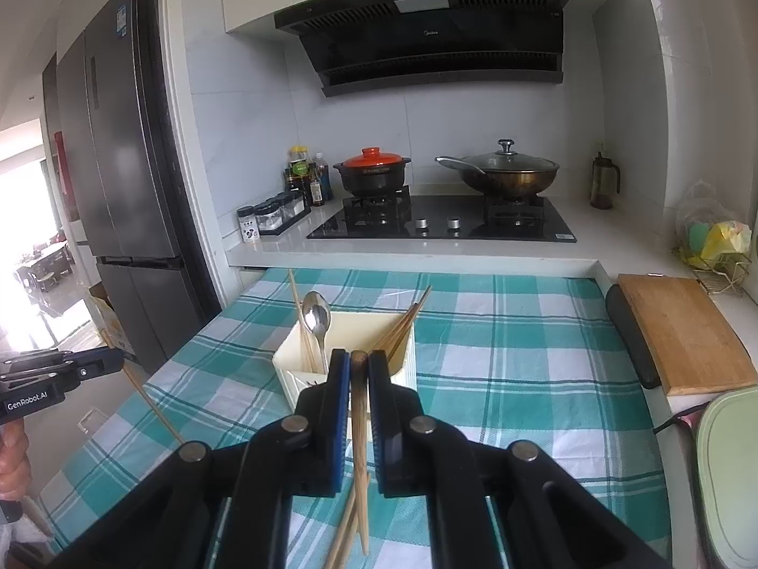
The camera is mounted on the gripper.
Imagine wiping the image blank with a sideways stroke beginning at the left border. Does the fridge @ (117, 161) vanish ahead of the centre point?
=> Yes
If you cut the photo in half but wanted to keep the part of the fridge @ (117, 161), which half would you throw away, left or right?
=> Right
